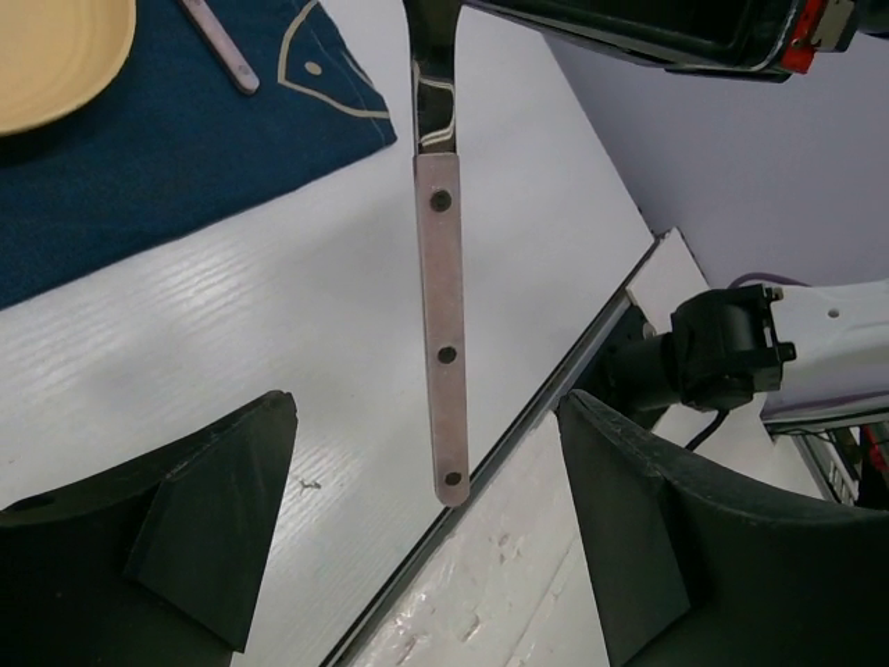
* **the placemat @ (171, 153) depth (cm):** 28.6
* **the plate @ (63, 47) depth (cm):** 25.8
* **required lateral move for the plate @ (63, 47):** left
* **required lateral move for the placemat @ (171, 153):** left
